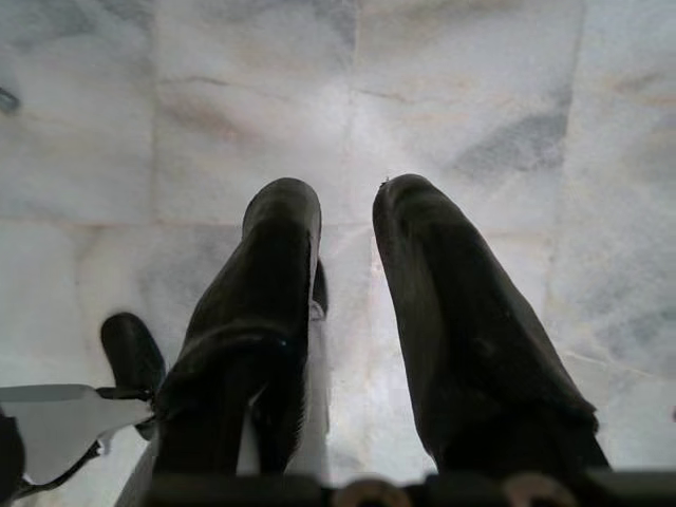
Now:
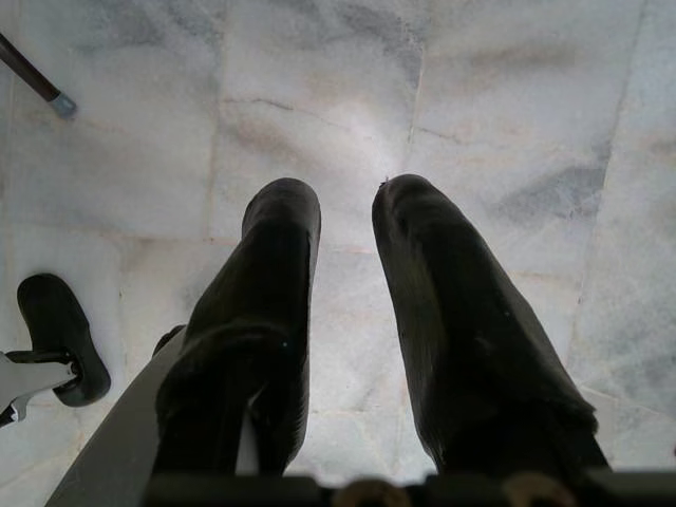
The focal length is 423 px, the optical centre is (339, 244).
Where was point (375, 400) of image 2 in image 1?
[339, 375]
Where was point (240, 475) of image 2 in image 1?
on the gripper
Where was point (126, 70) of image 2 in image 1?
[62, 61]
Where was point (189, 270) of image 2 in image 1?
[141, 254]
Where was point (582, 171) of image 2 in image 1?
[541, 120]
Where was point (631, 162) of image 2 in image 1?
[595, 105]
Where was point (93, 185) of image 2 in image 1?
[41, 177]
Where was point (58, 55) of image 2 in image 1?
out of view
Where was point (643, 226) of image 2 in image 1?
[616, 173]
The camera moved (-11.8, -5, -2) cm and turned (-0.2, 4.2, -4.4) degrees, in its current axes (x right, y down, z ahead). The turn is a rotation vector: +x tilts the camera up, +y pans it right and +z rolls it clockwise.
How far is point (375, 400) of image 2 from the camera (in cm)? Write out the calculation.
In image 1: (339, 375)
Lens distortion: small
With the camera's turn undone = (339, 375) rotated by (0.2, -4.2, 4.4) degrees = (298, 372)
Shift in x = 298 - 375 = -77 px
Pixels from centre = 298 - 339 = -41 px
Depth = (focal length * move right - pixels from centre * move ahead) / shift = (423 * (-11.8) - (-41) * (-2)) / (-77) = (-4991.4 - 82) / (-77) = -5073.4 / (-77) = 65.9 cm
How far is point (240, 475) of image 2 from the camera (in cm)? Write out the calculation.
In image 1: it moves with the camera, so can't triangulate
Depth by eye ~ 6.1 cm
